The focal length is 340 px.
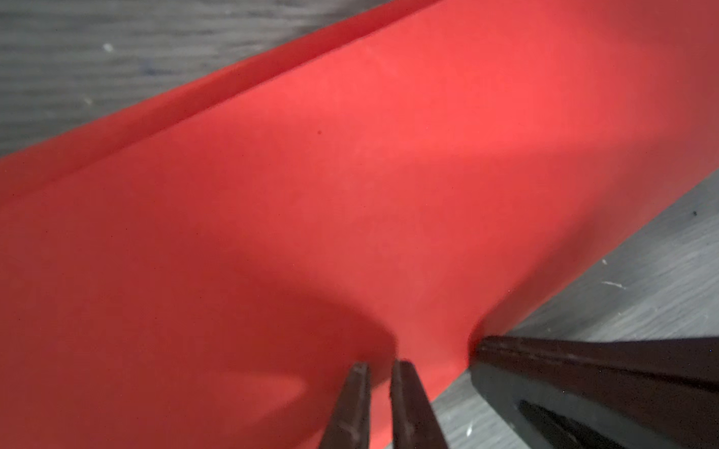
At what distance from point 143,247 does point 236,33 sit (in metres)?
0.04

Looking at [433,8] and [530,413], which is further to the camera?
[530,413]

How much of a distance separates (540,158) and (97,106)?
11.0 cm

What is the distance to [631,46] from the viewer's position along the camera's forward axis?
0.10 metres

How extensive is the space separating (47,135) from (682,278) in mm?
249

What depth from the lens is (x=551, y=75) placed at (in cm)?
9.4

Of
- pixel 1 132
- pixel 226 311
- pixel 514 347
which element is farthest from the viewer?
pixel 514 347

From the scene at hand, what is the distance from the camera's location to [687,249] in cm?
16.6

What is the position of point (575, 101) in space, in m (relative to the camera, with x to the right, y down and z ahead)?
(0.067, -0.036, 0.100)

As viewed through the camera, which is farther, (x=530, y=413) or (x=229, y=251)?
(x=530, y=413)

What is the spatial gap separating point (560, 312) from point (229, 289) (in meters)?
0.12

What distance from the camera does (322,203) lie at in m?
0.08

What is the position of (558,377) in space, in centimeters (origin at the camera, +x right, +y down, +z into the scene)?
(5.0, 3.6, 8.7)

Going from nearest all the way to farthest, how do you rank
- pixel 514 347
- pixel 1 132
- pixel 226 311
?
pixel 1 132
pixel 226 311
pixel 514 347

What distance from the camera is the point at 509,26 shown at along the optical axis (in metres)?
0.09

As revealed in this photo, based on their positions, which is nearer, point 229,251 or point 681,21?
point 229,251

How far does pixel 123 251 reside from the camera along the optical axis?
0.219ft

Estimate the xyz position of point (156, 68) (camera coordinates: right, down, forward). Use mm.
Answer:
(-38, -28, 63)

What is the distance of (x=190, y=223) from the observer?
0.230 ft

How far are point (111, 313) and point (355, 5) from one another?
7.7cm

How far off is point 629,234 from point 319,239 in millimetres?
134

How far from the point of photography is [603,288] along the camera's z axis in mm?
142

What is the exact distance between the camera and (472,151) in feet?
0.30
